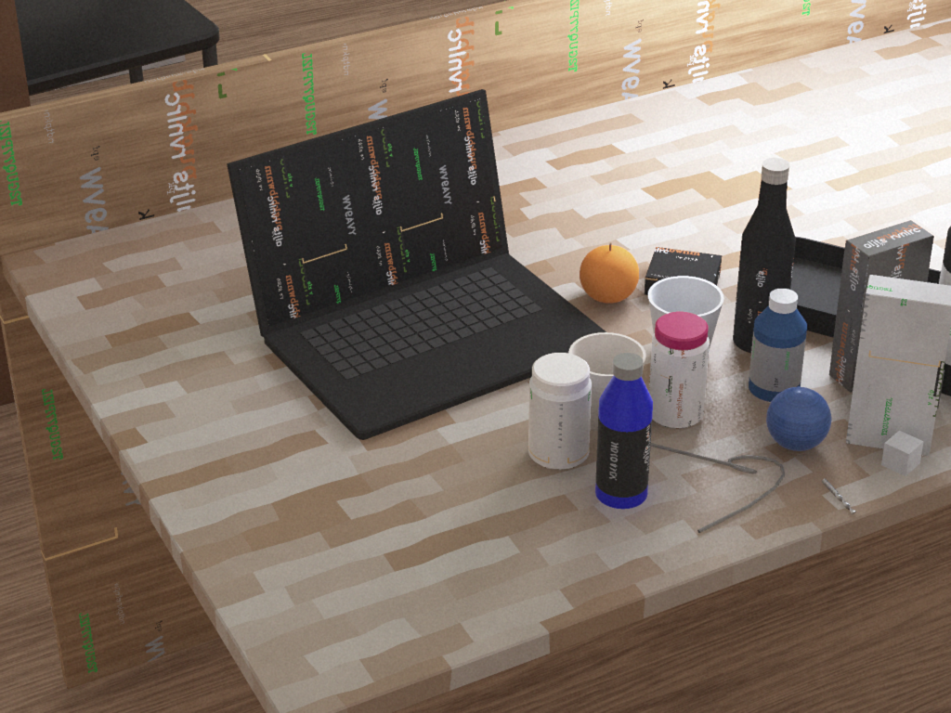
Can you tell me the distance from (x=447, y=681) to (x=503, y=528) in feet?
0.69

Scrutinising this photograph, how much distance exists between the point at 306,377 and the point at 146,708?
2.751 ft

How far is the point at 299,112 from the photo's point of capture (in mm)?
2447

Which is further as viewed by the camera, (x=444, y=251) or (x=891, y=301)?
(x=444, y=251)

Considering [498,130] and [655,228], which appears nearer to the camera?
[655,228]

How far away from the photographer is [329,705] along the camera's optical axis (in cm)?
170.9

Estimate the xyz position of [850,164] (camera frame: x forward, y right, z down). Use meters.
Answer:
(2.533, 0.502, -0.257)

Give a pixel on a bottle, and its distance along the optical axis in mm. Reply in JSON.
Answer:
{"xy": [777, 346], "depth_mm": 2047}

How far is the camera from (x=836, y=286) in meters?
2.28

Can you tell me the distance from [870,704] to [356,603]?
117.2 cm

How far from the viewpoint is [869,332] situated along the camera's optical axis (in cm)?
194.3

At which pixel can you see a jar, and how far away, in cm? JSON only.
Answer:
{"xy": [559, 411], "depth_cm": 194.0}

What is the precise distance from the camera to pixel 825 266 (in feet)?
7.60

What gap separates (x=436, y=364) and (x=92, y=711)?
93.1cm

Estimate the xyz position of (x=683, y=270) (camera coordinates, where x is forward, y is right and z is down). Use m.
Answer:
(2.266, 0.249, -0.103)

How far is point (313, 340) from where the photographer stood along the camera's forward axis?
2.17 m

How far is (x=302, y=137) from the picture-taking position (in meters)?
2.47

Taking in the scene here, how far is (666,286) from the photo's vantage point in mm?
2160
